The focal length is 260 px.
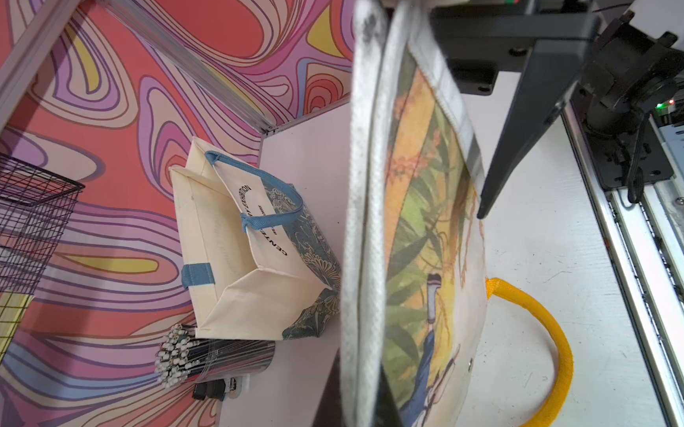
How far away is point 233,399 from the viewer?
57.0 cm

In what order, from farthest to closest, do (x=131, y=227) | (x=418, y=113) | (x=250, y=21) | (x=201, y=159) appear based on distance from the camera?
(x=250, y=21) → (x=131, y=227) → (x=201, y=159) → (x=418, y=113)

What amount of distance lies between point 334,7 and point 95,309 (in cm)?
69.1

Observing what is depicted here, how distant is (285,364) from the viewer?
53.1 cm

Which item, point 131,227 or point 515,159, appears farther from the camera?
point 131,227

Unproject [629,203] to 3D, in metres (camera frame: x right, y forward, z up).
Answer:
(0.388, 0.336, 0.012)

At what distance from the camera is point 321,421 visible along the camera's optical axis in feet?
0.208

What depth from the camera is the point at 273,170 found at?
0.751 meters

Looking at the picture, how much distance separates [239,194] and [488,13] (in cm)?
39.8

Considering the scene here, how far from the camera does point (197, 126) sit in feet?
2.250

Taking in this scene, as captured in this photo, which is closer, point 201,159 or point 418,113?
point 418,113

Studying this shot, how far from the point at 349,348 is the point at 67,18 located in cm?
72.0

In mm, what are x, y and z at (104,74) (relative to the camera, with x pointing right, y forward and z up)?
(-461, 538, 254)

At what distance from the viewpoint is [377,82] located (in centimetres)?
7.2

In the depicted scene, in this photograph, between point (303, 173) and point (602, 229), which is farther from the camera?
point (303, 173)

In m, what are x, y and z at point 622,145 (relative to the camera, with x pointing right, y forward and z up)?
(0.391, 0.348, 0.089)

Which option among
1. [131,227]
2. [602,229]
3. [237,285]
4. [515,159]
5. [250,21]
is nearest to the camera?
[515,159]

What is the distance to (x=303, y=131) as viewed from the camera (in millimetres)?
738

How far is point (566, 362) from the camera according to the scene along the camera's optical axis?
31.5cm

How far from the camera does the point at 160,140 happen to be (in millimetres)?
610

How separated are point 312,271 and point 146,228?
0.372 m

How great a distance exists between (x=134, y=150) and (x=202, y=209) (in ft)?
0.713

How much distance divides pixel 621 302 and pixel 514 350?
0.140m
